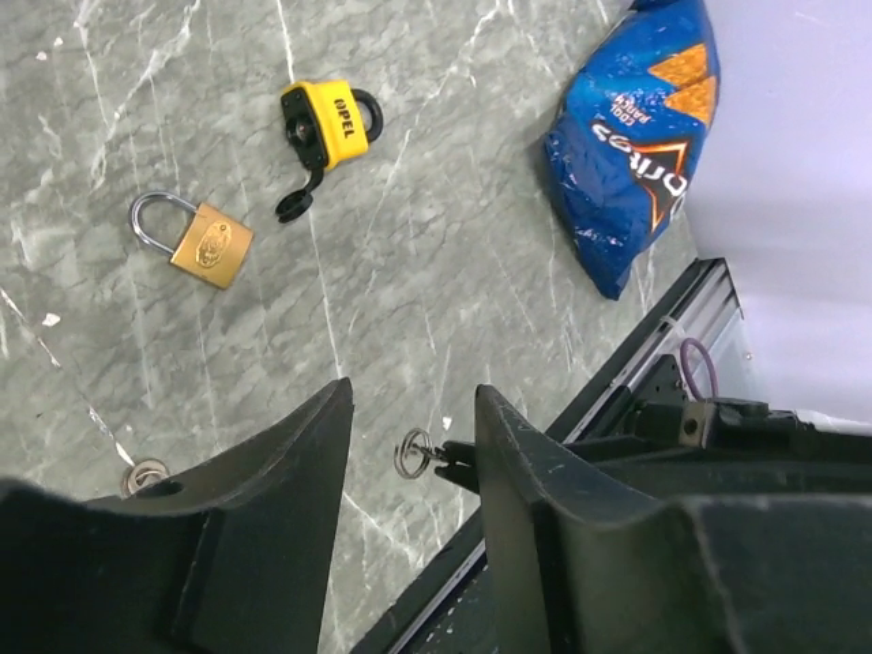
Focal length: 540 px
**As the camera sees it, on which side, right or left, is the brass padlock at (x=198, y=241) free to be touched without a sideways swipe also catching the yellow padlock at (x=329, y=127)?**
left

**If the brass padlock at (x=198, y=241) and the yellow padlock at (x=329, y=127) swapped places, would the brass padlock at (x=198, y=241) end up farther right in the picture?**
yes

